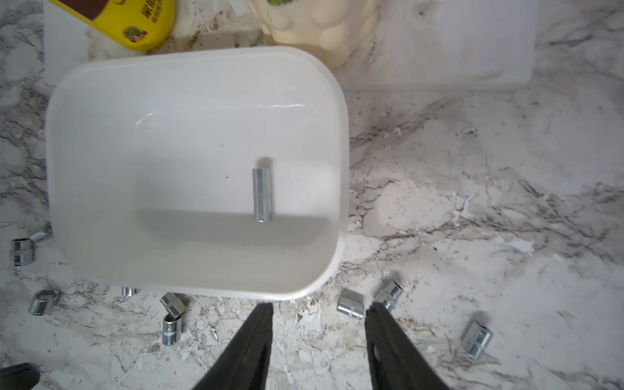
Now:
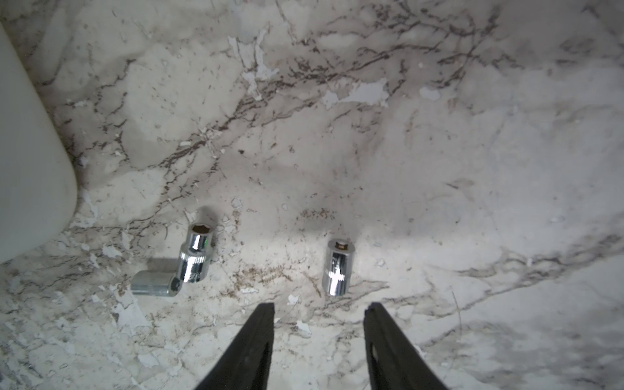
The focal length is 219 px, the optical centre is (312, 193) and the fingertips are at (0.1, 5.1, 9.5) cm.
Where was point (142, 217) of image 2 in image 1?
[353, 262]
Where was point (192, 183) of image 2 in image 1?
[396, 255]
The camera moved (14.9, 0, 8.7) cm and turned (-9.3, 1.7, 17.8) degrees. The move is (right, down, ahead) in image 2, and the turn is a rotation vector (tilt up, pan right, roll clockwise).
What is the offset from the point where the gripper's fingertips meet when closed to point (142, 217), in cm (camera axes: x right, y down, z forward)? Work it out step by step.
In image 1: (353, 262)
Lens distortion: small
Without the rotation = (353, 262) rotated by (9.3, -1.7, -17.8) degrees = (358, 211)
Parallax in x = 358 - 142 = 216 px
Pixels from centre = 358 - 312 = 46 px
Depth = (focal length * move right - pixels from centre * move ahead) / parallax = (219 * 14.9 - 46 * 8.7) / 216 = (3263.1 - 400.2) / 216 = 2862.9 / 216 = 13.3 cm
Right of the camera ≈ -10.4 cm
Down from the camera ≈ 1.3 cm
From the fingertips = (right, down, depth) - fingertips = (-10.4, 1.3, 13.3) - (0.1, 5.1, 9.5) = (-10.5, -3.8, 3.8) cm
Between the fingers? no
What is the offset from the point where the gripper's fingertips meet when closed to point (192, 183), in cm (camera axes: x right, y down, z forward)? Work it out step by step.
In image 1: (396, 255)
Lens distortion: small
Without the rotation = (396, 255) rotated by (9.3, -1.7, -17.8) degrees = (396, 192)
Parallax in x = 396 - 192 = 204 px
Pixels from centre = 396 - 312 = 84 px
Depth = (focal length * move right - pixels from centre * move ahead) / parallax = (219 * 14.9 - 84 * 8.7) / 204 = (3263.1 - 730.8) / 204 = 2532.3 / 204 = 12.4 cm
Right of the camera = (x - centre x) * depth / focal length = (192 - 312) * 12.4 / 219 = -6.8 cm
Down from the camera = (y - centre y) * depth / focal length = (183 - 193) * 12.4 / 219 = -0.6 cm
From the fingertips = (right, down, depth) - fingertips = (-6.8, -0.6, 12.4) - (0.1, 5.1, 9.5) = (-6.9, -5.7, 2.9) cm
Between the fingers? no
